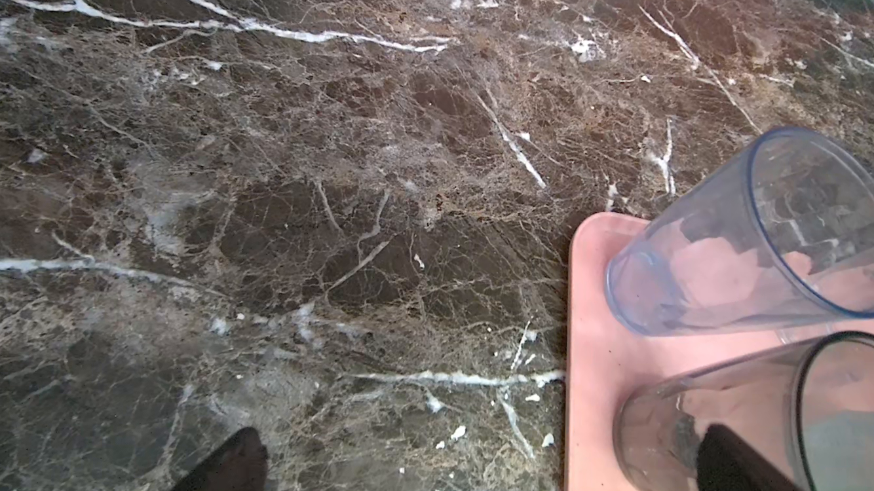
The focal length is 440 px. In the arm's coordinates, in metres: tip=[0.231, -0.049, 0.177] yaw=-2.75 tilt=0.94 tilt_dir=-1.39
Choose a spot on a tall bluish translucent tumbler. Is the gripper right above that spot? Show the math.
Tall bluish translucent tumbler: at (715, 255)
Spot straight below the gripper: (387, 435)
Offset right in the picture: about 0.130 m
Offset up in the picture: about 0.069 m
Picture right, in the arm's axes = (cos(yaw), sin(yaw)) = (cos(-2.75), sin(-2.75)) = (-0.924, -0.382)
Picture up, in the arm's axes = (-sin(yaw), cos(yaw)) = (0.382, -0.924)
Move = offset right * picture right + offset up * picture up = 0.130 * (-0.924, -0.382) + 0.069 * (0.382, -0.924) = (-0.094, -0.113) m
New position = tip + move = (0.231, -0.049) + (-0.094, -0.113) = (0.137, -0.162) m
Distance to move = sqrt((-0.094)^2 + (-0.113)^2) = 0.147 m
Lined up (within 0.02 m)? 0.147 >= 0.02, so no
